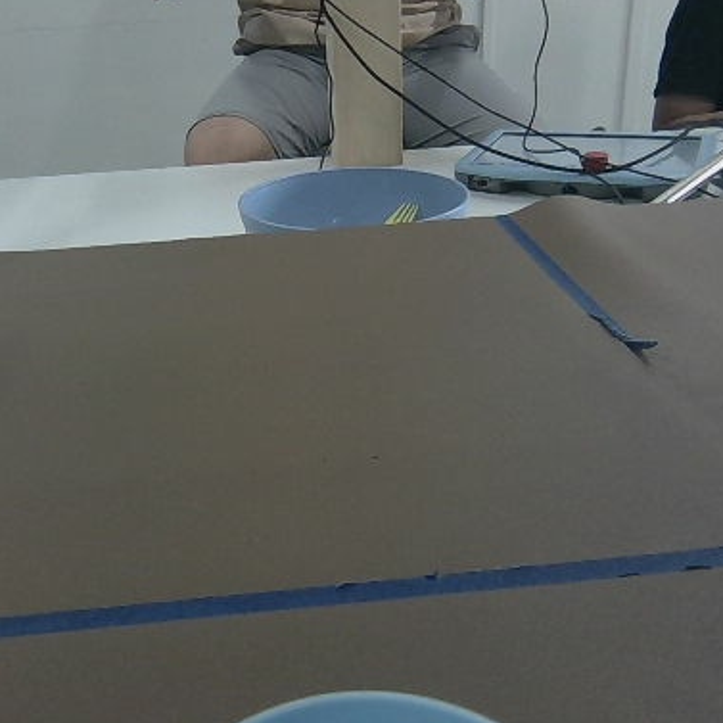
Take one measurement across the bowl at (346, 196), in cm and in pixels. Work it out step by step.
Actual size ≈ 19.8 cm
Opposite edges: (238, 207), (465, 186)
Size in the image = sqrt((465 - 238)^2 + (207 - 186)^2) = 228 px
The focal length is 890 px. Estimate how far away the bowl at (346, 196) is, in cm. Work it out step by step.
Depth = focal length * actual size / size in the image = 890 * 19.8 / 228 = 77.3 cm
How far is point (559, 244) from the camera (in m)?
0.600
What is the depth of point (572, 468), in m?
0.359
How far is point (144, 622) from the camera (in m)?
0.292
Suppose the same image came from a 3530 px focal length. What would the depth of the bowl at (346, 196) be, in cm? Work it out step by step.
Depth = focal length * actual size / size in the image = 3530 * 19.8 / 228 = 306.6 cm
